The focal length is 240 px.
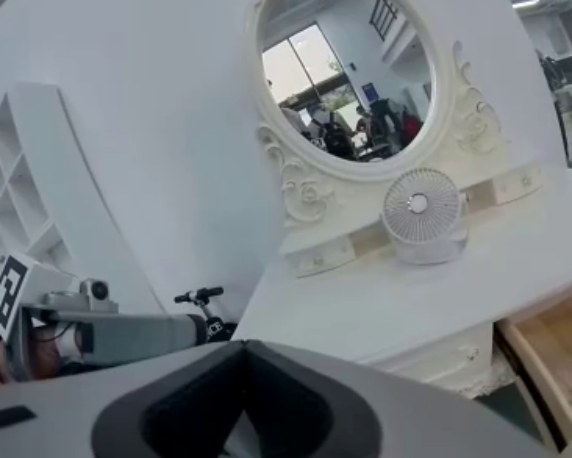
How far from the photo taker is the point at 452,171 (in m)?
0.576

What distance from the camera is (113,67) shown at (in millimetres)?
648

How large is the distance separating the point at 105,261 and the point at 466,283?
1.080 m

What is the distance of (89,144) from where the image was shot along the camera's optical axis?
755mm

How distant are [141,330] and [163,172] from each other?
773mm

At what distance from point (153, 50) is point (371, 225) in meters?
0.894

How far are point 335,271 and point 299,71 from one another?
568 mm

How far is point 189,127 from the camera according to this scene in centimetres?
69.6

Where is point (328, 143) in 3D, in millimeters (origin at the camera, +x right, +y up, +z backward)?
(125, 242, -648)

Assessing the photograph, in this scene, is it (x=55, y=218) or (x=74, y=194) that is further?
(x=74, y=194)

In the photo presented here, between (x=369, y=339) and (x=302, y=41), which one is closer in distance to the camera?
(x=369, y=339)

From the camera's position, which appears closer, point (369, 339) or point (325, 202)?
point (369, 339)

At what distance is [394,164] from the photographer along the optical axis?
60.6cm

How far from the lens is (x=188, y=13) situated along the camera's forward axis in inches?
22.42

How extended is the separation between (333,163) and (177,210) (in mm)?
559

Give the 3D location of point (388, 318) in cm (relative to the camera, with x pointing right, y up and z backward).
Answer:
(17.2, -14.5, -36.9)

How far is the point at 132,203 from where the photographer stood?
811mm

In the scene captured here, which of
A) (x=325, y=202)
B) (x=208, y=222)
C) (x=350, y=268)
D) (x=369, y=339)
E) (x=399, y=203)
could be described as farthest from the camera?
(x=208, y=222)

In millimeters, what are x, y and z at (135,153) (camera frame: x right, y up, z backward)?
(-555, 286, -747)

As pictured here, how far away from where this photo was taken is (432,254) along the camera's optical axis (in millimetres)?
429

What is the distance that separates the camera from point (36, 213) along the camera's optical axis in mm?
696

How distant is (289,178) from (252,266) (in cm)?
34.0

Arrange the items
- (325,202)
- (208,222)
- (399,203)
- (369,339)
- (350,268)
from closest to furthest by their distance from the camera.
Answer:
1. (369,339)
2. (399,203)
3. (350,268)
4. (325,202)
5. (208,222)
